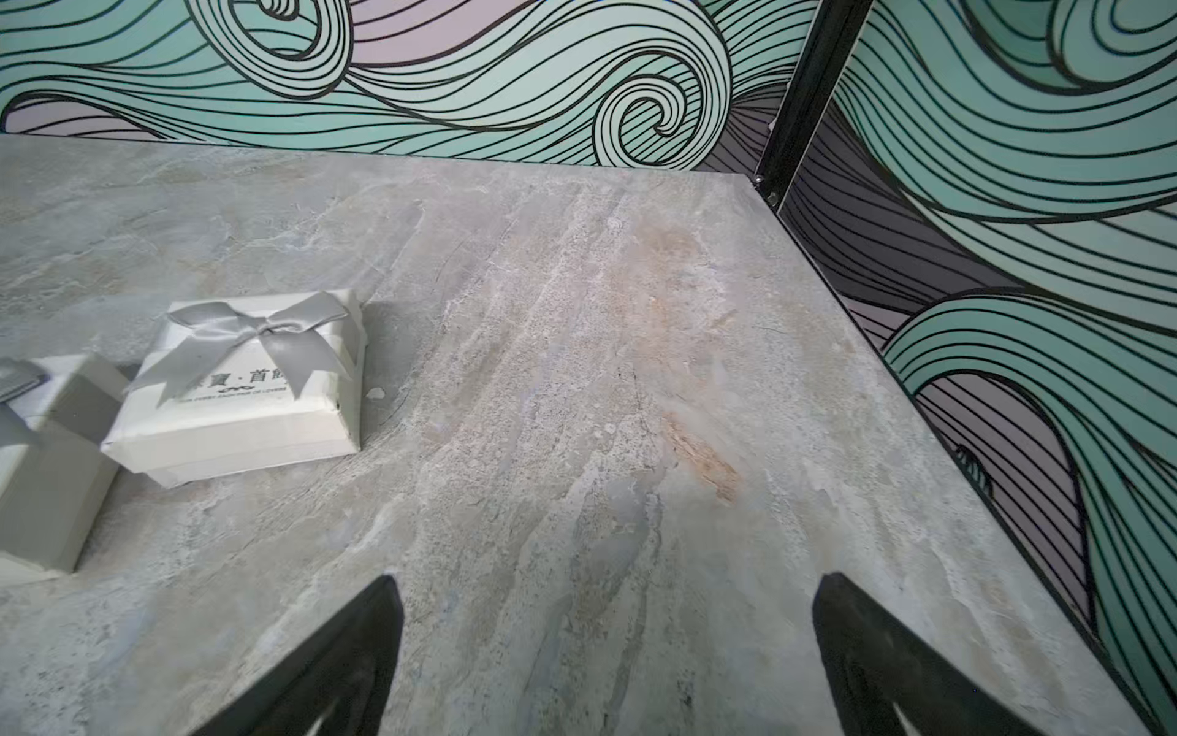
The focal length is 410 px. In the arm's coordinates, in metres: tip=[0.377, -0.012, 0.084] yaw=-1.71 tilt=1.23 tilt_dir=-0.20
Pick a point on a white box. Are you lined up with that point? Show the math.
White box: at (239, 425)
Going straight down, the gripper lands at: (567, 667)
Error right in the image: about -0.136 m
Error up in the image: about 0.066 m
Image right, in the arm's axes = (cos(yaw), sin(yaw)) = (cos(-1.71), sin(-1.71)) = (-0.139, -0.990)
Image up, in the arm's axes = (-sin(yaw), cos(yaw)) = (0.990, -0.139)
Move = error right * image right + error up * image up = -0.136 * (-0.139, -0.990) + 0.066 * (0.990, -0.139) = (0.084, 0.125) m
New position = tip + move = (0.377, -0.012) + (0.084, 0.125) = (0.461, 0.113) m
Length of the move = sqrt(0.084^2 + 0.125^2) = 0.151 m
Lined up (within 0.02 m)? 0.151 >= 0.02, so no
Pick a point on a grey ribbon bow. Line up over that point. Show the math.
Grey ribbon bow: at (296, 346)
Going straight down, the gripper lands at: (567, 667)
Error right in the image: about -0.126 m
Error up in the image: about 0.097 m
Image right, in the arm's axes = (cos(yaw), sin(yaw)) = (cos(-1.71), sin(-1.71)) = (-0.139, -0.990)
Image up, in the arm's axes = (-sin(yaw), cos(yaw)) = (0.990, -0.139)
Move = error right * image right + error up * image up = -0.126 * (-0.139, -0.990) + 0.097 * (0.990, -0.139) = (0.114, 0.111) m
New position = tip + move = (0.377, -0.012) + (0.114, 0.111) = (0.491, 0.099) m
Length of the move = sqrt(0.114^2 + 0.111^2) = 0.159 m
Lined up before the move (within 0.02 m)? 0.159 >= 0.02, so no
